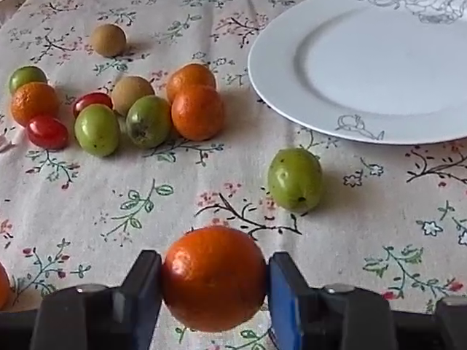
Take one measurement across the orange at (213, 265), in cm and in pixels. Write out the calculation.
Actual size ~ 2.8 cm
Opposite edges: (213, 224), (213, 332)
Size in pixels = 332 - 224 = 108 px
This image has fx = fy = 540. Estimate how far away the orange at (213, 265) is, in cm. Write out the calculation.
Distance from the camera = focal length * actual size / size in pixels = 540 * 2.8 / 108 = 14.0 cm
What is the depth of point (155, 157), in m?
0.31
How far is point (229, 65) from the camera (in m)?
0.38
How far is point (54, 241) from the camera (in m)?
0.27
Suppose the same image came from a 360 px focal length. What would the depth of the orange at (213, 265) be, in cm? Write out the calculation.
Distance from the camera = focal length * actual size / size in pixels = 360 * 2.8 / 108 = 9.3 cm
